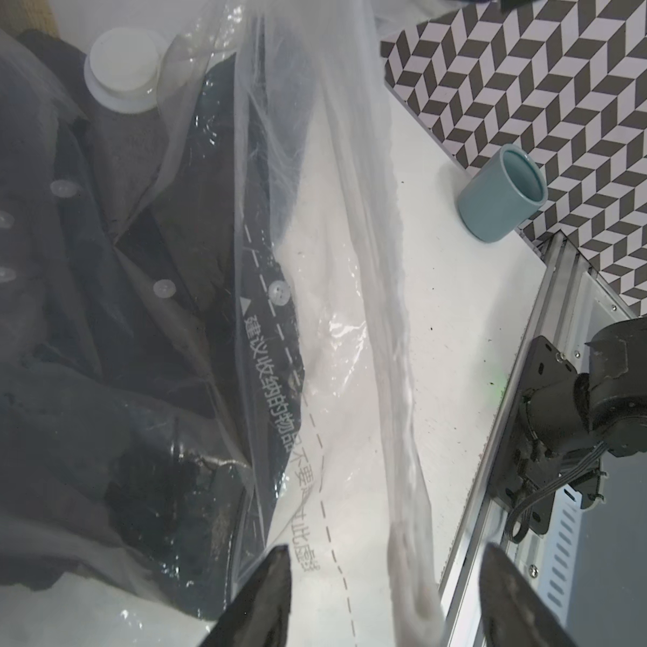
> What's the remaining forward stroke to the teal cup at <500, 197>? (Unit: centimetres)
35.4 cm
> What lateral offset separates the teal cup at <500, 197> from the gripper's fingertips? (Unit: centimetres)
Right 15.9 cm
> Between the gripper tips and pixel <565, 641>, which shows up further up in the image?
The gripper tips
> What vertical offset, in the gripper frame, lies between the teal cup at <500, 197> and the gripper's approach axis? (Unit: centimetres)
Up 3.6 cm
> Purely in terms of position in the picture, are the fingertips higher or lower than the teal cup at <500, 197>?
Lower
